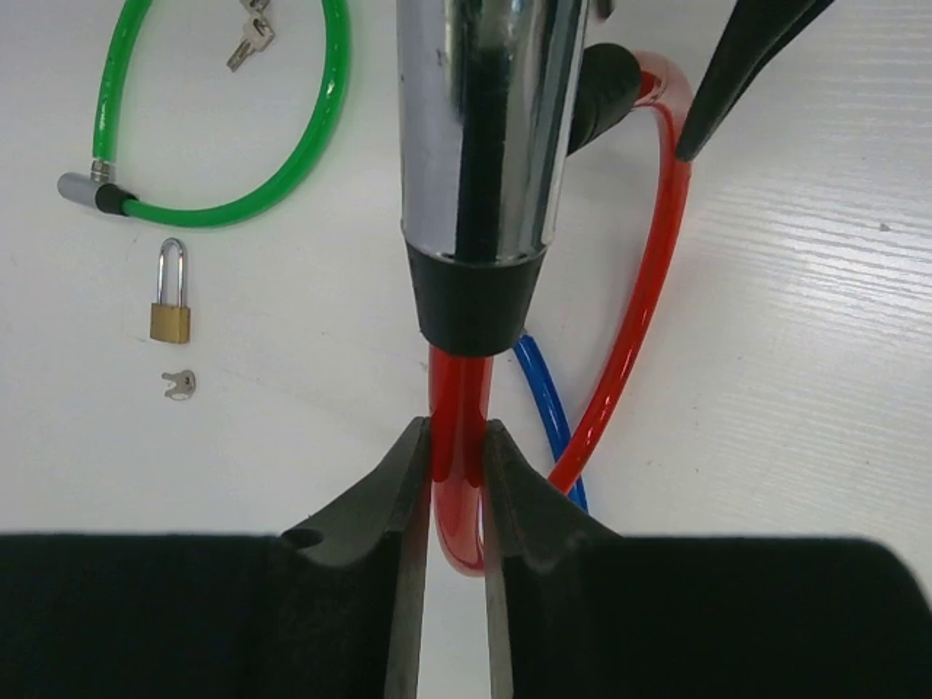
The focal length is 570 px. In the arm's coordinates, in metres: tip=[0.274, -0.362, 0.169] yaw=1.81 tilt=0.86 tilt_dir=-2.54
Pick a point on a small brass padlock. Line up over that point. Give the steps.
Small brass padlock: pixel (169, 326)
Where the gripper would land: (577, 369)
Error right in the picture ~ -0.286 m
Error up in the picture ~ 0.017 m
Picture right, in the arm's axes = (cos(yaw), sin(yaw)) = (cos(1.81), sin(1.81)) = (-0.237, 0.972)
Picture up, in the arm's axes = (-sin(yaw), cos(yaw)) = (-0.972, -0.237)
Move = error right * picture right + error up * picture up = -0.286 * (-0.237, 0.972) + 0.017 * (-0.972, -0.237) = (0.051, -0.282) m
Target = tip + move = (0.274, -0.362) + (0.051, -0.282) = (0.325, -0.644) m
Length of the move = sqrt(0.051**2 + (-0.282)**2) = 0.287 m
Lined up to begin with (within 0.02 m)? 0.287 >= 0.02, so no
